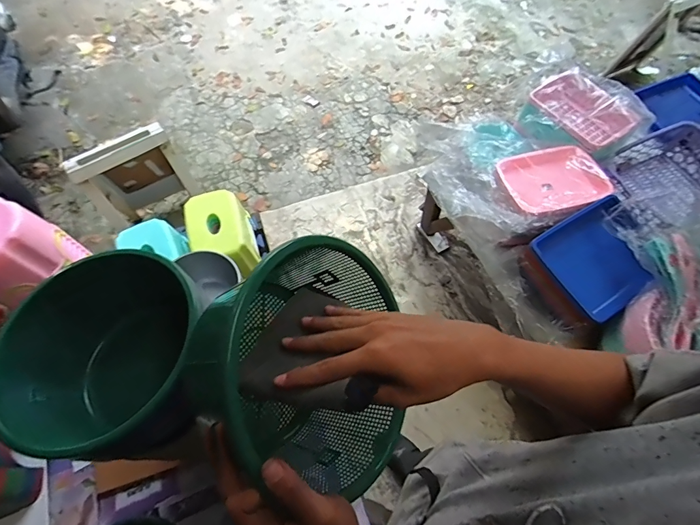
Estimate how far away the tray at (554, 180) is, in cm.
118.4
